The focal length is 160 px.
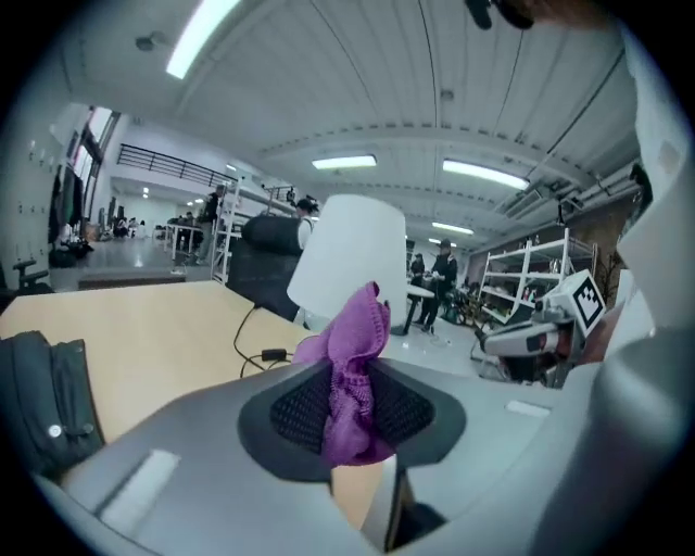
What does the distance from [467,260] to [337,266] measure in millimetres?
6035

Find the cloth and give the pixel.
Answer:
[358, 364]

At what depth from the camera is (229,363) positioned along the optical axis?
0.290 metres

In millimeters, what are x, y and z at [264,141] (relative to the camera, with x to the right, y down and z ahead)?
(-1603, -2617, 2430)

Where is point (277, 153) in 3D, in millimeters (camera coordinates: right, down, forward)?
(-1371, -2421, 2625)

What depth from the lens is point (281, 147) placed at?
2572 millimetres

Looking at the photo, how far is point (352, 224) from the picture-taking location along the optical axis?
20.6 cm

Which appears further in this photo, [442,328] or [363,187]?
[363,187]

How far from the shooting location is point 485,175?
1.511 meters

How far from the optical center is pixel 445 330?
2978 millimetres

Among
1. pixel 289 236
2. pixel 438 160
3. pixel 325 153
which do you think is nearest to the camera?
pixel 289 236

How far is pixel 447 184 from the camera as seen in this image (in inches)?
107.49

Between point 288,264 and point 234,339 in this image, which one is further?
point 288,264

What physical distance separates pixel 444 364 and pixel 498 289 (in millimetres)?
2619

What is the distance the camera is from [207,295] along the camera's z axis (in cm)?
56.3

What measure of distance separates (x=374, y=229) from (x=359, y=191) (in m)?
4.321

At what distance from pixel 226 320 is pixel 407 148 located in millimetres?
3007

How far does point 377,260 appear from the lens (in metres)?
0.200
